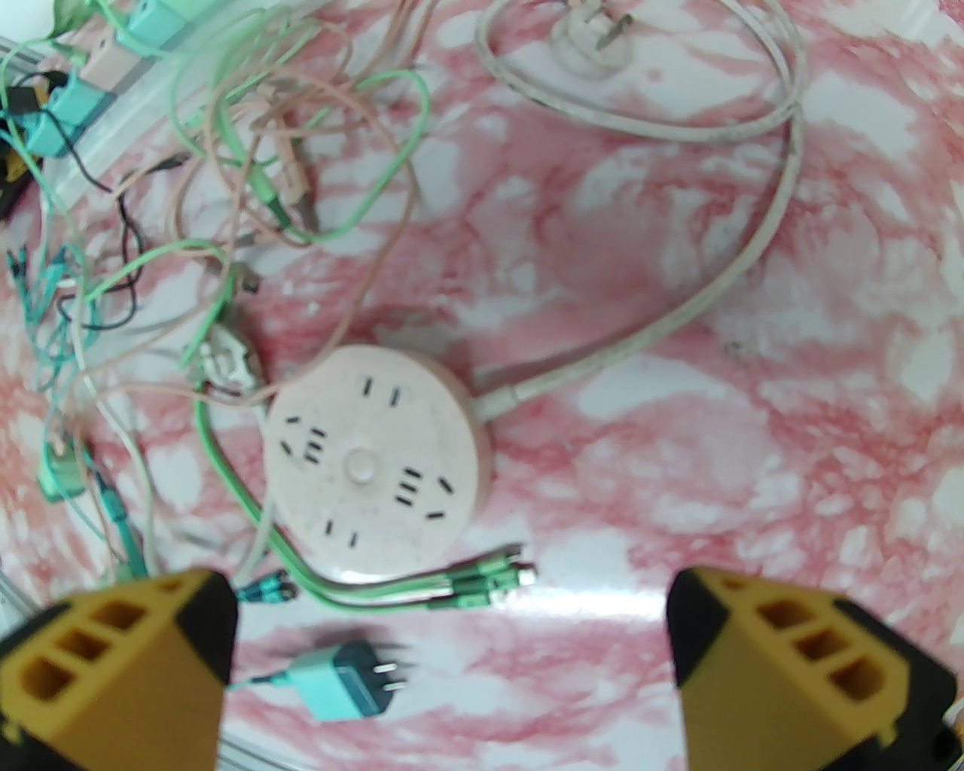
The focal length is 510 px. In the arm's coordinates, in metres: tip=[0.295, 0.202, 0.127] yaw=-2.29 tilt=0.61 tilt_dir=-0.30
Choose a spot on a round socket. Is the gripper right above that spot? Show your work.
Round socket: at (373, 463)
Spot straight below the gripper: (538, 497)
Gap right in the picture ≈ -0.064 m
Gap up in the picture ≈ 0.017 m
Picture right, in the arm's axes = (cos(yaw), sin(yaw)) = (cos(-2.29), sin(-2.29)) = (-0.659, -0.752)
Picture up, in the arm's axes = (-sin(yaw), cos(yaw)) = (0.752, -0.659)
Move = gap right × picture right + gap up × picture up = -0.064 × (-0.659, -0.752) + 0.017 × (0.752, -0.659) = (0.055, 0.037) m
Goal = tip + move = (0.295, 0.202) + (0.055, 0.037) = (0.350, 0.239) m
Distance to move = √(0.055² + 0.037²) = 0.066 m
Lined up (within 0.02 m)? 0.066 ≥ 0.02, so no
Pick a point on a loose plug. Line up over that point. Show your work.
Loose plug: at (343, 681)
Spot straight below the gripper: (538, 497)
Gap right in the picture ≈ -0.091 m
Gap up in the picture ≈ -0.101 m
Picture right, in the arm's axes = (cos(yaw), sin(yaw)) = (cos(-2.29), sin(-2.29)) = (-0.659, -0.752)
Picture up, in the arm's axes = (-sin(yaw), cos(yaw)) = (0.752, -0.659)
Move = gap right × picture right + gap up × picture up = -0.091 × (-0.659, -0.752) + (-0.101) × (0.752, -0.659) = (-0.016, 0.135) m
Goal = tip + move = (0.295, 0.202) + (-0.016, 0.135) = (0.279, 0.337) m
Distance to move = √((-0.016)² + 0.135²) = 0.136 m
Lined up before moving (within 0.02 m)? 0.136 ≥ 0.02, so no
